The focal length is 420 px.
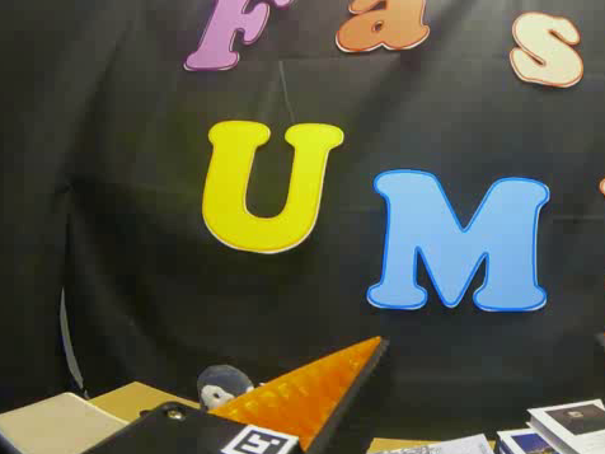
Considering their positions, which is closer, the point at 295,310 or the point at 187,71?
the point at 295,310

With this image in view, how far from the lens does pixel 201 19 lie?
1031 mm

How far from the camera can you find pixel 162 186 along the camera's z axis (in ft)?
3.208

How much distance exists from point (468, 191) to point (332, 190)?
0.273 metres

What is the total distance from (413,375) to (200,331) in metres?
0.477

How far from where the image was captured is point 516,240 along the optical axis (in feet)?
2.343

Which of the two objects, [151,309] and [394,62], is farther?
[151,309]

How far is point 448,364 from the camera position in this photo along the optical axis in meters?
0.739

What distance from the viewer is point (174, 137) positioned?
985 millimetres

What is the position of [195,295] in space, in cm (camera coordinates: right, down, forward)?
(-25.7, 17.6, 92.8)

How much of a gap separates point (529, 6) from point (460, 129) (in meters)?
0.423

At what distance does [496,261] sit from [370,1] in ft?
2.504

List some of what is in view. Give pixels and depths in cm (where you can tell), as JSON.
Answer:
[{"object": "pale flat box", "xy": [56, 427]}, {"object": "small square marker", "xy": [261, 445], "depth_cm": 8.7}]

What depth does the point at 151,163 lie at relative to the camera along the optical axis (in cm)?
99.7

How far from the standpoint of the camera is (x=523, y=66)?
2.432 feet

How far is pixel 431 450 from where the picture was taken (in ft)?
2.007

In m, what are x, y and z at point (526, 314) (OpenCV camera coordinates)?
(0.407, 0.204, 0.696)

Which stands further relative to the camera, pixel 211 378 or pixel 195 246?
pixel 195 246
